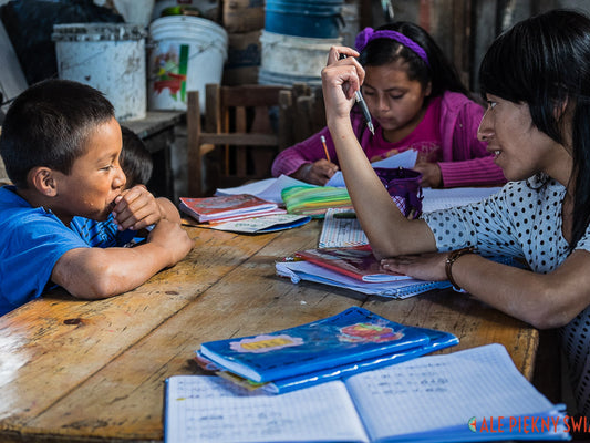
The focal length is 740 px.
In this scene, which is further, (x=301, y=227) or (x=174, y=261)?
(x=301, y=227)

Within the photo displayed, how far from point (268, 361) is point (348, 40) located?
4561 millimetres

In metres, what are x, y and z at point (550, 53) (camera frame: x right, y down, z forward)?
(0.49, -0.32, 1.40)

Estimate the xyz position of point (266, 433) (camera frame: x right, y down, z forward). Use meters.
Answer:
(-0.03, 0.26, 0.89)

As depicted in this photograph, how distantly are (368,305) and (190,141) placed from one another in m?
2.48

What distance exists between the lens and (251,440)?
0.88 meters

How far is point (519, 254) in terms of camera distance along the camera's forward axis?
1.68m

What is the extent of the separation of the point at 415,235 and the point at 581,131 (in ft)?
1.36

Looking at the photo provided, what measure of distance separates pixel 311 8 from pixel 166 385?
4.02 meters

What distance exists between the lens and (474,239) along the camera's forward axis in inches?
65.5

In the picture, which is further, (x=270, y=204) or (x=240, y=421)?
(x=270, y=204)

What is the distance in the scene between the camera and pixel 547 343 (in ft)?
6.02

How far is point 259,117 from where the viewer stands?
4824mm

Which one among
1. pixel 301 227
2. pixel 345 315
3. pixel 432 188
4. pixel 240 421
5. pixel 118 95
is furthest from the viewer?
pixel 118 95

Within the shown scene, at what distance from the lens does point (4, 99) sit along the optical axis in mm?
4086

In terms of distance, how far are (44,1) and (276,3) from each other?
142cm

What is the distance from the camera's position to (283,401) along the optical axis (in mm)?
977

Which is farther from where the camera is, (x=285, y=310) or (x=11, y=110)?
(x=11, y=110)

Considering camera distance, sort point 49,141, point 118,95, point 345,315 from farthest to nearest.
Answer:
point 118,95 > point 49,141 > point 345,315

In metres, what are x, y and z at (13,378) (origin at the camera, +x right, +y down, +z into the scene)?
(-0.40, 0.23, 1.07)

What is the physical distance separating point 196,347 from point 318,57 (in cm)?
382

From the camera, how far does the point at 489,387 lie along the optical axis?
1.00m

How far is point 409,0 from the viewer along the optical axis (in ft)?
17.8
